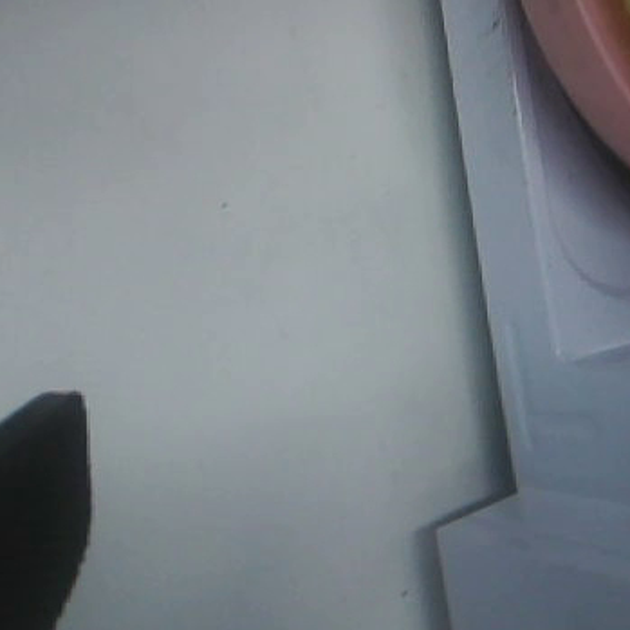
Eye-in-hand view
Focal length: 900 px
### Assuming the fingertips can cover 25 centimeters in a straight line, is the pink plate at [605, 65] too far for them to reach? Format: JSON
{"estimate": false}

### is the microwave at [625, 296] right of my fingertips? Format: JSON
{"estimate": true}

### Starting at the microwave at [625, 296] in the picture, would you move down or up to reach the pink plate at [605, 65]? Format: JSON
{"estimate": "up"}

